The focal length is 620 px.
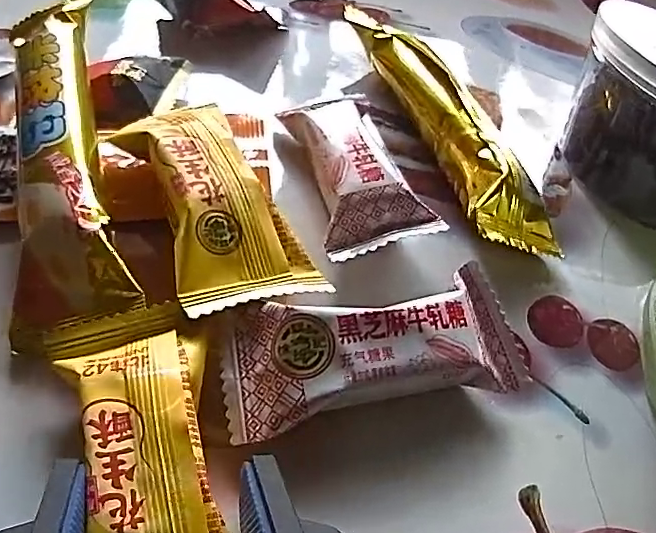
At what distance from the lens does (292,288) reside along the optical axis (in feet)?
0.482

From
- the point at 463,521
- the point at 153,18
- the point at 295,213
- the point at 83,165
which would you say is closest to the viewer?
the point at 463,521

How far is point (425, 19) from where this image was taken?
11.61 inches

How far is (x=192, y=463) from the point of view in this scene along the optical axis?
110 millimetres

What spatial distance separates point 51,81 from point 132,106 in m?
0.037

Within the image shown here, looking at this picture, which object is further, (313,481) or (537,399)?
(537,399)

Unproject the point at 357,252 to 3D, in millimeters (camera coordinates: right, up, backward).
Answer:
(8, 4, -164)

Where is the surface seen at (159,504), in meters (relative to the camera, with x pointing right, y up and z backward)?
(-0.030, -0.044, -0.104)

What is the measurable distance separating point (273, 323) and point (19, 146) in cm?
9.0

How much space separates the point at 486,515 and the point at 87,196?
4.94 inches

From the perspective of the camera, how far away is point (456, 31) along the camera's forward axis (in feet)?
0.953

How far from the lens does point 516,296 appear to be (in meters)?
0.176

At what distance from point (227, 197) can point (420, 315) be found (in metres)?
0.055

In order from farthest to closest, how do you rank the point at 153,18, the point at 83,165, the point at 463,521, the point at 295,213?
1. the point at 153,18
2. the point at 295,213
3. the point at 83,165
4. the point at 463,521

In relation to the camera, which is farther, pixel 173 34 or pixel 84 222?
pixel 173 34

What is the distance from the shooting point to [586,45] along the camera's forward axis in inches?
12.31

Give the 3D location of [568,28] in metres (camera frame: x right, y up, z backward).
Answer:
(0.148, 0.136, -0.323)

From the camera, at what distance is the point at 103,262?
14.1cm

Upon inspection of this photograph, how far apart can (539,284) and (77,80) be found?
0.497 feet

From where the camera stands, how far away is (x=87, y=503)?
0.328 feet

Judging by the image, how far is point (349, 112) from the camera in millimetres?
192

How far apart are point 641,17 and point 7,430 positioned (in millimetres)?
247

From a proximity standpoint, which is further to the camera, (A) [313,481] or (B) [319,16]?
(B) [319,16]
